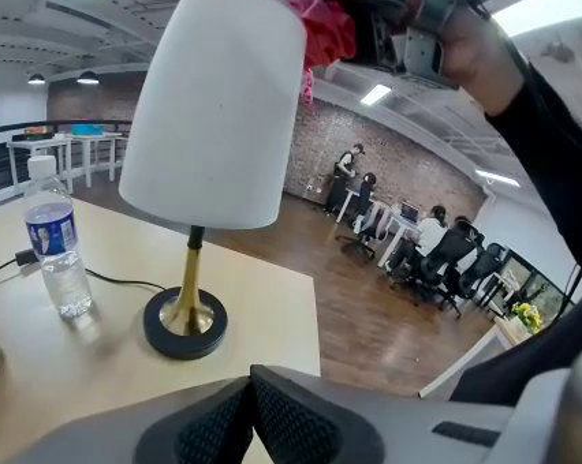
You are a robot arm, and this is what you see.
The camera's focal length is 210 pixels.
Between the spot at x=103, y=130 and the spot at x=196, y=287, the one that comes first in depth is the spot at x=196, y=287.
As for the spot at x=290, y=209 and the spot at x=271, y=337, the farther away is the spot at x=290, y=209.
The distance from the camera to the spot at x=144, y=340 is twenty-one centimetres.
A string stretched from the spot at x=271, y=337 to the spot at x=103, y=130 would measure three hundred sixty-two centimetres.
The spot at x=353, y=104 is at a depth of four hundred seventeen centimetres.
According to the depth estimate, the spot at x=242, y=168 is fourteen centimetres from the camera.
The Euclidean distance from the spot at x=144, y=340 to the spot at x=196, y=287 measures eleven centimetres.
